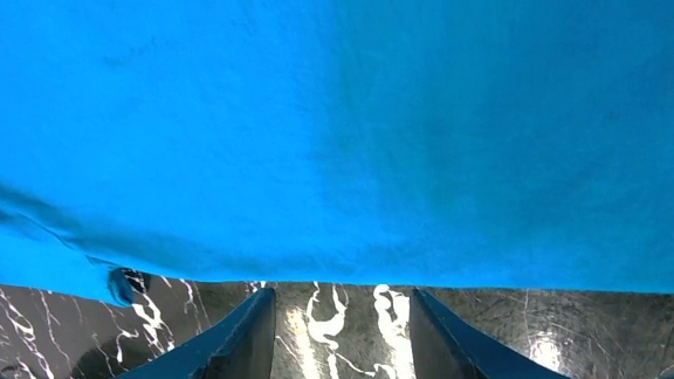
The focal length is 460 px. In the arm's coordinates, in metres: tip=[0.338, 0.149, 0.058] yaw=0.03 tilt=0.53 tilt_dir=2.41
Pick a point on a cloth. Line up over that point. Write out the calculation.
Cloth: pixel (456, 121)
Spot straight below the gripper: (386, 236)
Offset right in the picture ≈ 0.023 m
Offset up in the picture ≈ 0.049 m
Picture right, in the arm's axes = (cos(yaw), sin(yaw)) = (cos(0.03), sin(0.03)) = (1.000, 0.030)
Picture up, in the arm's axes = (-sin(yaw), cos(yaw)) = (-0.030, 1.000)
Move = offset right · picture right + offset up · picture up = 0.023 · (1.000, 0.030) + 0.049 · (-0.030, 1.000) = (0.022, 0.050) m
Target = tip + move = (0.338, 0.149) + (0.022, 0.050) = (0.360, 0.199) m
Length of the move = √(0.022² + 0.050²) = 0.055 m
Lined up before moving (within 0.02 m)? 0.055 ≥ 0.02, so no
